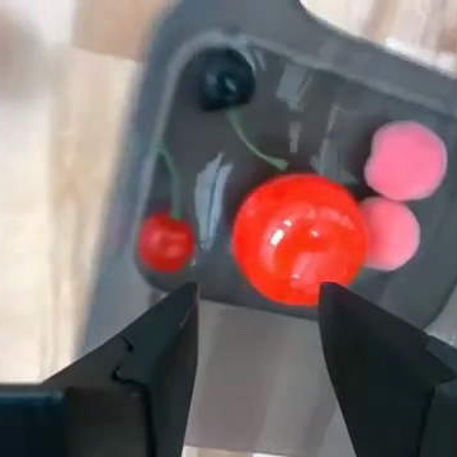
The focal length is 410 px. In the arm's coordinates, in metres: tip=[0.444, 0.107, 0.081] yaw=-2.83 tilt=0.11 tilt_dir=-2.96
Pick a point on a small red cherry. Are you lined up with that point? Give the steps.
Small red cherry: pixel (165, 234)
Going straight down, the gripper lands at: (237, 222)
Offset right in the picture ≈ -0.029 m
Offset up in the picture ≈ -0.005 m
Picture right, in the arm's axes = (cos(yaw), sin(yaw)) = (cos(-2.83), sin(-2.83)) = (-0.952, -0.307)
Picture up, in the arm's axes = (-sin(yaw), cos(yaw)) = (0.307, -0.952)
Move = offset right × picture right + offset up × picture up = -0.029 × (-0.952, -0.307) + (-0.005) × (0.307, -0.952) = (0.026, 0.014) m
New position = tip + move = (0.444, 0.107) + (0.026, 0.014) = (0.470, 0.121) m
Distance to move = √(0.026² + 0.014²) = 0.030 m
Lined up (within 0.02 m)? 0.030 ≥ 0.02, so no
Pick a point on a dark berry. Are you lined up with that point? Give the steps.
Dark berry: pixel (227, 75)
Going straight down, the gripper lands at: (237, 222)
Offset right in the picture ≈ -0.003 m
Offset up in the picture ≈ 0.057 m
Picture right, in the arm's axes = (cos(yaw), sin(yaw)) = (cos(-2.83), sin(-2.83)) = (-0.952, -0.307)
Picture up, in the arm's axes = (-sin(yaw), cos(yaw)) = (0.307, -0.952)
Move = offset right × picture right + offset up × picture up = -0.003 × (-0.952, -0.307) + 0.057 × (0.307, -0.952) = (0.020, -0.053) m
New position = tip + move = (0.444, 0.107) + (0.020, -0.053) = (0.464, 0.054) m
Distance to move = √(0.020² + (-0.053)²) = 0.057 m
Lined up (within 0.02 m)? 0.057 ≥ 0.02, so no
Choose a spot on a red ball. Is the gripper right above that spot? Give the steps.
Red ball: pixel (300, 235)
Going straight down, the gripper lands at: (237, 222)
Offset right in the picture ≈ 0.022 m
Offset up in the picture ≈ -0.001 m
Picture right, in the arm's axes = (cos(yaw), sin(yaw)) = (cos(-2.83), sin(-2.83)) = (-0.952, -0.307)
Picture up, in the arm's axes = (-sin(yaw), cos(yaw)) = (0.307, -0.952)
Move = offset right × picture right + offset up × picture up = 0.022 × (-0.952, -0.307) + (-0.001) × (0.307, -0.952) = (-0.021, -0.006) m
New position = tip + move = (0.444, 0.107) + (-0.021, -0.006) = (0.423, 0.101) m
Distance to move = √((-0.021)² + (-0.006)²) = 0.022 m
Lined up (within 0.02 m)? 0.022 ≥ 0.02, so no
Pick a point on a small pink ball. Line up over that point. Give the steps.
Small pink ball: pixel (394, 227)
Going straight down, the gripper lands at: (237, 222)
Offset right in the picture ≈ 0.069 m
Offset up in the picture ≈ -0.005 m
Picture right, in the arm's axes = (cos(yaw), sin(yaw)) = (cos(-2.83), sin(-2.83)) = (-0.952, -0.307)
Picture up, in the arm's axes = (-sin(yaw), cos(yaw)) = (0.307, -0.952)
Move = offset right × picture right + offset up × picture up = 0.069 × (-0.952, -0.307) + (-0.005) × (0.307, -0.952) = (-0.067, -0.016) m
New position = tip + move = (0.444, 0.107) + (-0.067, -0.016) = (0.377, 0.091) m
Distance to move = √((-0.067)² + (-0.016)²) = 0.069 m
Lined up already (within 0.02 m)? 0.069 ≥ 0.02, so no
